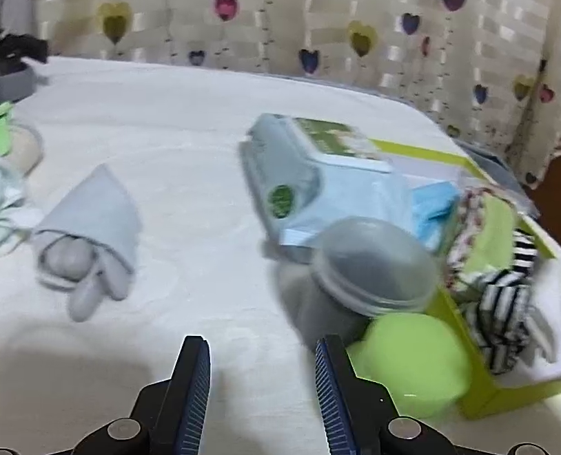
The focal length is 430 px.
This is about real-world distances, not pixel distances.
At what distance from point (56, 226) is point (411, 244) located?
0.200m

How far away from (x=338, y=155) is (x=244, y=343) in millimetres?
134

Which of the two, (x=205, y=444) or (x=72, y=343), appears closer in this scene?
(x=205, y=444)

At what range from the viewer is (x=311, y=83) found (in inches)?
24.07

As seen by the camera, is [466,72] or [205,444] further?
[466,72]

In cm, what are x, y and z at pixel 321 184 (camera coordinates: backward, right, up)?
(-25.8, 2.5, 2.6)

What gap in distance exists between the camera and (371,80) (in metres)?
0.838

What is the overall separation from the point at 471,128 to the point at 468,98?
0.262 ft

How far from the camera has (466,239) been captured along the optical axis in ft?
0.937

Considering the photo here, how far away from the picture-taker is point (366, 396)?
90 mm

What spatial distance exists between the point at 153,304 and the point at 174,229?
0.070 metres

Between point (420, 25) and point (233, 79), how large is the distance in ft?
1.444

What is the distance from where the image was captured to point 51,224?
0.704 feet

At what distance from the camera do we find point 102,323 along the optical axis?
214 mm

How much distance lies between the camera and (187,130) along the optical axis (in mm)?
412

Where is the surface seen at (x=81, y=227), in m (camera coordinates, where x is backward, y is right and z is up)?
(-0.214, -0.108, 0.000)

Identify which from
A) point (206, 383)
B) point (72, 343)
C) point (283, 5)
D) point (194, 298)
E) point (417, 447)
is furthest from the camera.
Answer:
point (283, 5)

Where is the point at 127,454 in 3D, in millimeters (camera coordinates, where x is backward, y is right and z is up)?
(-68, -28, -43)

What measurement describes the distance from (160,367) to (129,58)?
60.7 cm

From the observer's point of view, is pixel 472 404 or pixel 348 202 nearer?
pixel 472 404

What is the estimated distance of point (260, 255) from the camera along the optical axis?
0.289 m

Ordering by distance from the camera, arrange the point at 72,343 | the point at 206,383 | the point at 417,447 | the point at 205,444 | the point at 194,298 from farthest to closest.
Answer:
1. the point at 194,298
2. the point at 72,343
3. the point at 205,444
4. the point at 206,383
5. the point at 417,447

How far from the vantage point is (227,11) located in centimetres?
68.8
